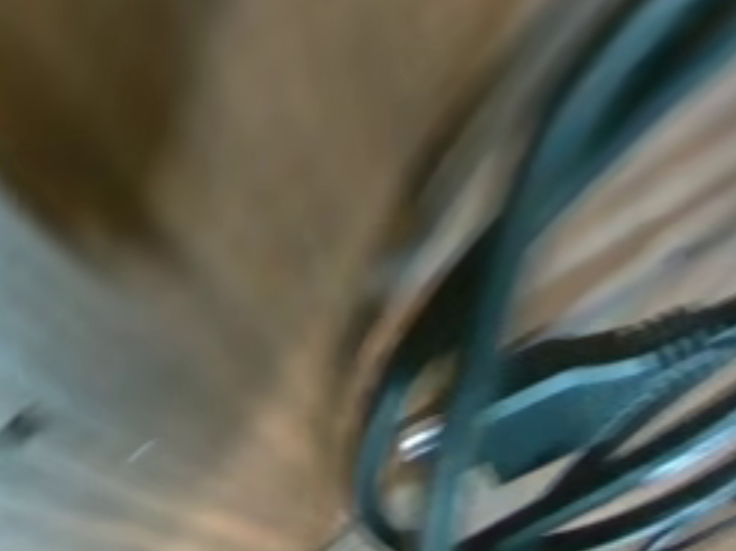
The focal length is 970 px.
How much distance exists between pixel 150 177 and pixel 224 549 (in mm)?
107

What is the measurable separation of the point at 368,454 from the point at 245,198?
8.3 centimetres

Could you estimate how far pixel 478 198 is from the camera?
117mm

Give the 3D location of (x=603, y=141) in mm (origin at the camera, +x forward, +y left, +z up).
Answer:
(119, -27, 16)

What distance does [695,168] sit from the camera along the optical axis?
0.147 meters

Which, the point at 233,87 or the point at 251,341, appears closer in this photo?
the point at 233,87

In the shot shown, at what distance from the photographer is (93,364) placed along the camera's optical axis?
0.100 m

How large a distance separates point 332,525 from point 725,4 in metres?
0.124

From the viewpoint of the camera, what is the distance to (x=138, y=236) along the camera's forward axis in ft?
0.285

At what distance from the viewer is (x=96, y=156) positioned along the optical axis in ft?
0.248

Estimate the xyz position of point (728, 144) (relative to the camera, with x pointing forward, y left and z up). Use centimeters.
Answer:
(14.6, -5.0, 1.8)

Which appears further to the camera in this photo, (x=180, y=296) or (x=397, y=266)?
(x=397, y=266)

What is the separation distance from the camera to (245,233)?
96 millimetres

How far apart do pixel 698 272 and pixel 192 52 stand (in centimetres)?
13.3

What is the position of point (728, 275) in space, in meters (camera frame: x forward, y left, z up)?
(0.195, -0.066, 0.000)

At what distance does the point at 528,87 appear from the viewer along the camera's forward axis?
10.4 centimetres

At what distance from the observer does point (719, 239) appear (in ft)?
0.584

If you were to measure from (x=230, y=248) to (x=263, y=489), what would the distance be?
0.071 meters

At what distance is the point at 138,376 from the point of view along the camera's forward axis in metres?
0.107

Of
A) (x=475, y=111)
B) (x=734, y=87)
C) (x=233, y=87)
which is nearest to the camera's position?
(x=233, y=87)

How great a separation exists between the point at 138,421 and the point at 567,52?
64 millimetres

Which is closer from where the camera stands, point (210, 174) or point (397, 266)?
point (210, 174)

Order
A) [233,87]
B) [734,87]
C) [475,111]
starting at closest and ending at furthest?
[233,87] < [475,111] < [734,87]
